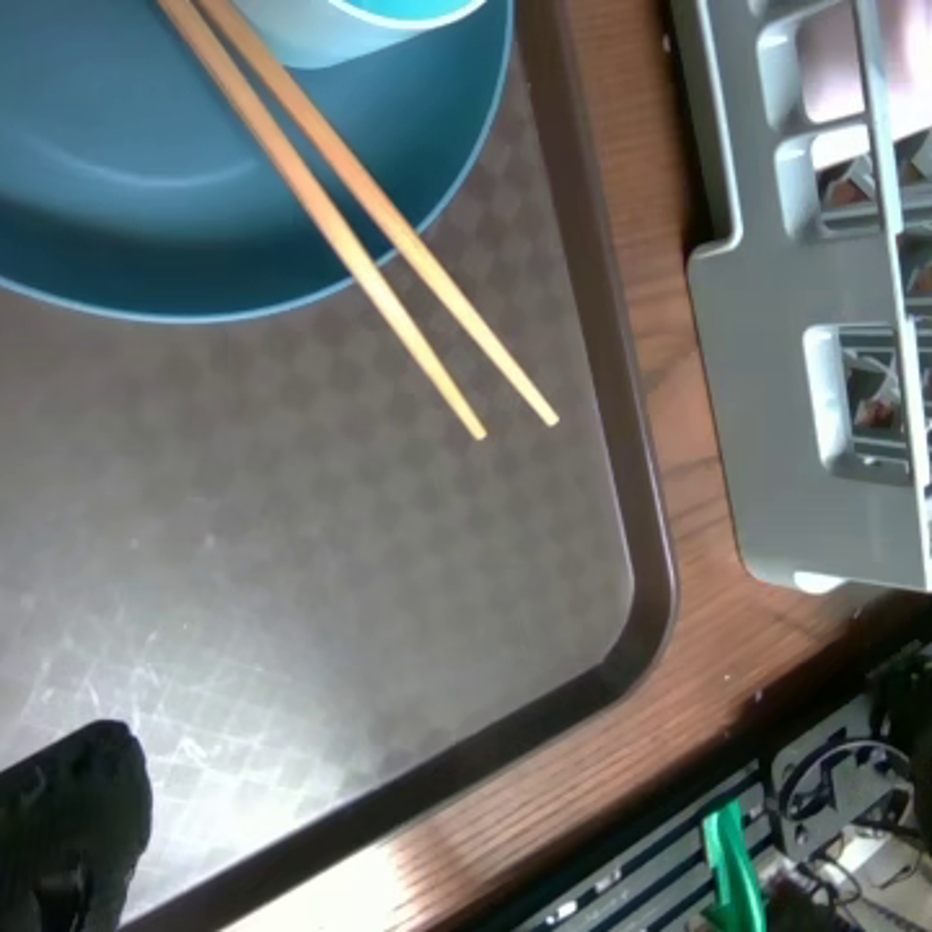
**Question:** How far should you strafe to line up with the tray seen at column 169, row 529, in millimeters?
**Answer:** Left by 115 millimeters.

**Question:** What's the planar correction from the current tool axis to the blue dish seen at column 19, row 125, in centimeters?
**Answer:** Left by 14.3 centimeters and up by 5.5 centimeters.

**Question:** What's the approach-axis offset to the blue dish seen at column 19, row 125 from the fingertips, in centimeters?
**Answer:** ~18.4 centimeters.

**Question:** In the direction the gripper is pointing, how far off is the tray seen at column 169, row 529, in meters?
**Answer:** ~0.166 meters.

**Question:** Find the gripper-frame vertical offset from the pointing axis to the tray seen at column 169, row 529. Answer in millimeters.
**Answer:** Down by 67 millimeters.

